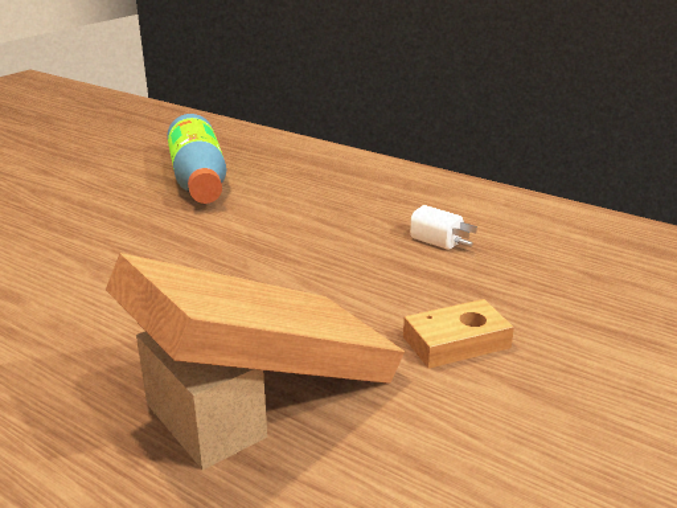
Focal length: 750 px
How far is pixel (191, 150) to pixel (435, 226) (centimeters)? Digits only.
24.9
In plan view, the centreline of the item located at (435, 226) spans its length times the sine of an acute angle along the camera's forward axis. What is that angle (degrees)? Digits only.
38
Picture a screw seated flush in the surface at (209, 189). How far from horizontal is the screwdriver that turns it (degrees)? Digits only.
0
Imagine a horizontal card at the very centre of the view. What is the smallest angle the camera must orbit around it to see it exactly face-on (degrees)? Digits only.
62
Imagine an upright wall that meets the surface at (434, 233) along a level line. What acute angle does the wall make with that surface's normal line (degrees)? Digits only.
89
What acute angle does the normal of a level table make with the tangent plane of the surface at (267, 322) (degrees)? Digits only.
60
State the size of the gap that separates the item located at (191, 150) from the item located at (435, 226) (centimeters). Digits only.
17.9
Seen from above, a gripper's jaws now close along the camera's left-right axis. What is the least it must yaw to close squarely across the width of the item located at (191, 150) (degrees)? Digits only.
15
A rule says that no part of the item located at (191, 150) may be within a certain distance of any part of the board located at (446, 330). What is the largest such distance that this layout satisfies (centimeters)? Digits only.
25.6
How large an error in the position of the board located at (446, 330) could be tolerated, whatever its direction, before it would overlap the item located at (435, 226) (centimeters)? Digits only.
9.5
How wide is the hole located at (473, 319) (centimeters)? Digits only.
1.8
